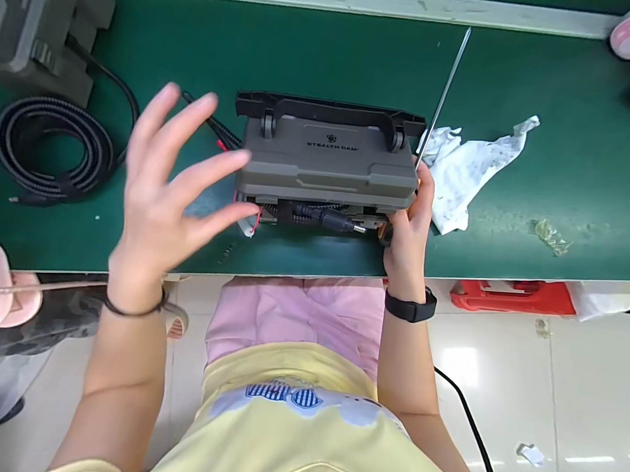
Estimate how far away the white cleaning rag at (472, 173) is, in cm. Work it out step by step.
Edges: (526, 119), (443, 235)
True span: about 20.5 cm
Span in the image = sqrt((526 - 443)^2 + (235 - 119)^2) = 143 px
Focal length: about 270 px
Depth = focal length * true span / span in the image = 270 * 20.5 / 143 = 38.7 cm
